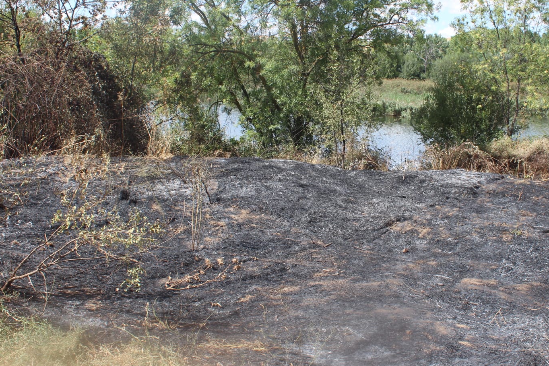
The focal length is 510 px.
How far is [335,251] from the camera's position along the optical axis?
228 inches

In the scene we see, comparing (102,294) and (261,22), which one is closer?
(102,294)

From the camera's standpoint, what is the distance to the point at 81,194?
4.29m

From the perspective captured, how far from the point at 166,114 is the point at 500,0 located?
10.1 metres

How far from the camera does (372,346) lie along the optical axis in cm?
366

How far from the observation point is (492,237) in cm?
617

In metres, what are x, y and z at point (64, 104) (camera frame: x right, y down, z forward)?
(-3.67, -1.38, 9.25)

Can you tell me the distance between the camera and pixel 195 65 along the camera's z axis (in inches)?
619

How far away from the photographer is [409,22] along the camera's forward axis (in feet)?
49.0

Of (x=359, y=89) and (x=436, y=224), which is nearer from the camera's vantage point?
(x=436, y=224)

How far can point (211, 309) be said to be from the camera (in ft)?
14.2

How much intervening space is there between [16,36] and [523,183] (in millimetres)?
9900

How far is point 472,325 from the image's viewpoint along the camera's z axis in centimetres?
398

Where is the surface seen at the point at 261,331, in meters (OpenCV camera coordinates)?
(-0.09, 1.12, 3.93)

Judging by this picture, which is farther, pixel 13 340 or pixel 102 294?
pixel 102 294

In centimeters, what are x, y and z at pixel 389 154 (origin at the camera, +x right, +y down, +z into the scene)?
(324, -82, 1416)

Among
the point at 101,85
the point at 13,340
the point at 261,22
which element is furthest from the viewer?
the point at 261,22

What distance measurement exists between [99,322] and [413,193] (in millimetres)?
5414

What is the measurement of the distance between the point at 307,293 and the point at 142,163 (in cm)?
455

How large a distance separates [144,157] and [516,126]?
11694 mm

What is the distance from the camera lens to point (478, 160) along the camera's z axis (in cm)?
1173

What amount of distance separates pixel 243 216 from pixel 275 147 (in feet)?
30.7

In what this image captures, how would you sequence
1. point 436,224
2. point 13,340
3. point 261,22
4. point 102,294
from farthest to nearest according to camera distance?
1. point 261,22
2. point 436,224
3. point 102,294
4. point 13,340
